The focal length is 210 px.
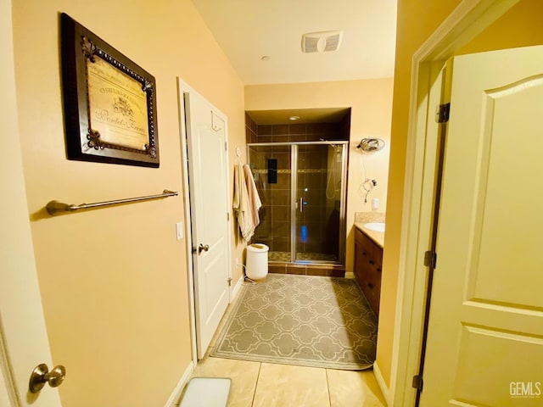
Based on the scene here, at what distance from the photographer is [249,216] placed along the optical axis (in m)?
2.76

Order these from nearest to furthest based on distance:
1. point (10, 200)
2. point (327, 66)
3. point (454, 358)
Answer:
point (10, 200)
point (454, 358)
point (327, 66)

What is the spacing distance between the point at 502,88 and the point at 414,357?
4.73ft

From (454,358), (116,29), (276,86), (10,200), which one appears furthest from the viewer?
(276,86)

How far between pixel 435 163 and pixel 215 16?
1.93 meters

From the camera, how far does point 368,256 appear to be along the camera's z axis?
2369 millimetres

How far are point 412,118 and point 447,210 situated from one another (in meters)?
0.50

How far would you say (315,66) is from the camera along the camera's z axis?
7.95ft

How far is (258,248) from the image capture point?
9.94ft

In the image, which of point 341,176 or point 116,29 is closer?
point 116,29

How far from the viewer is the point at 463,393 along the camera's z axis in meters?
1.13

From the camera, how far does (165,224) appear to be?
1262mm

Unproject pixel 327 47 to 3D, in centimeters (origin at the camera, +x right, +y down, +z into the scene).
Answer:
(55, -154, 203)

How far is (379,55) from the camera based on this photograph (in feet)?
7.25

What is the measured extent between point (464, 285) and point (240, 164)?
235cm

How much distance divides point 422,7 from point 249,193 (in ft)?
7.38

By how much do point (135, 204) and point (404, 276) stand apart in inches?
58.3

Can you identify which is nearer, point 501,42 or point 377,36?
point 501,42

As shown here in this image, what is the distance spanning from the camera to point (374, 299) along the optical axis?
219 cm

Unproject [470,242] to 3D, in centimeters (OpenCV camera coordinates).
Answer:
(98, 19, 101)

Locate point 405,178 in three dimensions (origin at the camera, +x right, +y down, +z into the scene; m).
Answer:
(0.74, -0.14, 1.14)

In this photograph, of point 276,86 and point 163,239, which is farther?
point 276,86

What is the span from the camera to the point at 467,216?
1006mm
